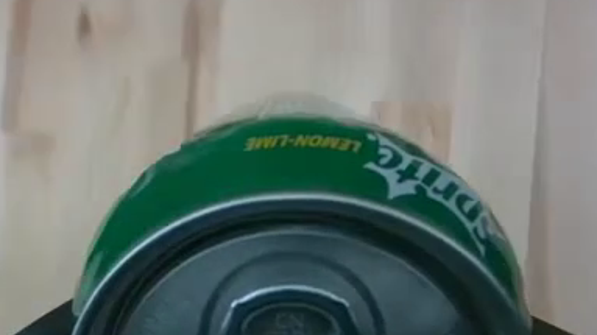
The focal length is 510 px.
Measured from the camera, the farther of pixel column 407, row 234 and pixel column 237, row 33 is pixel column 237, row 33.
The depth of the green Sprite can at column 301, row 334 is 6.6 cm.
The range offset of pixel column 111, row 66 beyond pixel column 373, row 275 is 22.5 cm.
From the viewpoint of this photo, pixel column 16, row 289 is 27.4 cm away.
